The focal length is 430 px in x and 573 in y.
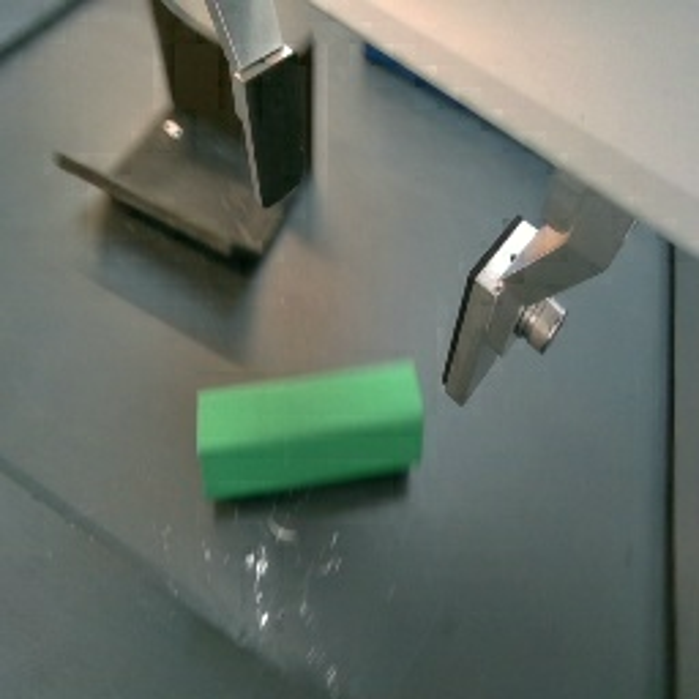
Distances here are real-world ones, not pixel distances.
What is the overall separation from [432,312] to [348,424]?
10.2 cm

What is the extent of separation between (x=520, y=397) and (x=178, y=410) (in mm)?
189

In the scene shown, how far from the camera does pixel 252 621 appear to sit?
186 mm

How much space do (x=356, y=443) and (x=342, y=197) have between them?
0.519 feet

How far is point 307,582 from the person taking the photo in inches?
7.65

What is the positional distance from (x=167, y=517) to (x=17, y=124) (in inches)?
10.57

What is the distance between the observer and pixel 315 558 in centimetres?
19.9

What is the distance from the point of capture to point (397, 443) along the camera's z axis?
0.196 meters

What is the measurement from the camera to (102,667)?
0.150 m

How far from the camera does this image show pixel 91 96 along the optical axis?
0.334 meters

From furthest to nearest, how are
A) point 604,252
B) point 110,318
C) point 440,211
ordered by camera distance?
point 440,211, point 110,318, point 604,252

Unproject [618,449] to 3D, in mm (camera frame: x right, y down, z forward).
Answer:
(152, 41, 233)

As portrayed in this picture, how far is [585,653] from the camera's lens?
189 mm

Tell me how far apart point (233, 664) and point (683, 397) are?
0.256m

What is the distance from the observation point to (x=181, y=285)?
0.261 m

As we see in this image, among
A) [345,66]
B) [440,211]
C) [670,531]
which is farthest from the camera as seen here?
[345,66]

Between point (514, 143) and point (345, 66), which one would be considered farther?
point (345, 66)

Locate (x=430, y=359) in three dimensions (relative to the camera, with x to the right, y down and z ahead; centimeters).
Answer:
(5.2, 0.4, 25.0)

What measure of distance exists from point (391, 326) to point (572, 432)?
0.110 m

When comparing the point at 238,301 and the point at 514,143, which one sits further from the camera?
the point at 514,143

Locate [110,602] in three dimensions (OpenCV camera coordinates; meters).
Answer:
(-0.092, 0.076, 0.168)

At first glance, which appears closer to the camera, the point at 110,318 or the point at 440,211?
the point at 110,318

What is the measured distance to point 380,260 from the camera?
280 mm
